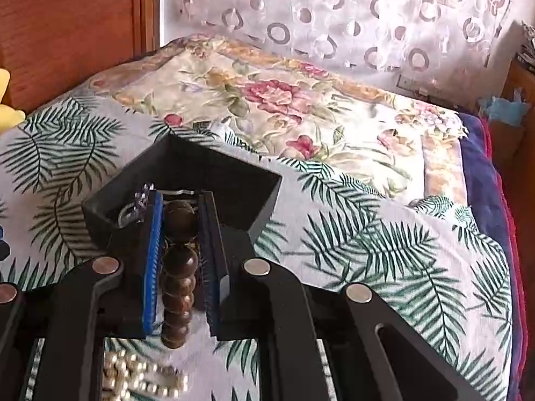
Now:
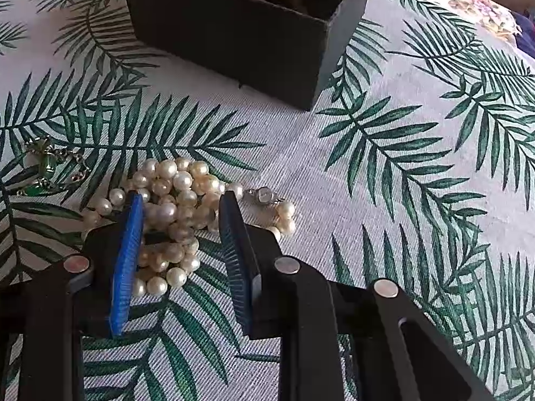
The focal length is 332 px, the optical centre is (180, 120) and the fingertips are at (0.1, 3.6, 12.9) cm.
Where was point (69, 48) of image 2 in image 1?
[42, 240]
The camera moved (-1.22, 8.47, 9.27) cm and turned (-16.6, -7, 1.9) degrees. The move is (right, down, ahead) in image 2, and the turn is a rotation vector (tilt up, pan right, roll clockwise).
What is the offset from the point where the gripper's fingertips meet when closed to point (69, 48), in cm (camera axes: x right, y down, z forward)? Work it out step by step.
Match in image 1: (42, 240)
Lens distortion: too large to triangulate
Estimated depth ≈ 23.1 cm
Right of the camera ≈ -8.2 cm
Down from the camera ≈ -5.3 cm
Offset = (right, down, depth) - fingertips = (-8.2, -5.3, 23.1) - (0.1, 3.6, 12.9) = (-8.3, -8.9, 10.2) cm
If I closed now, would that point be between the fingertips? no
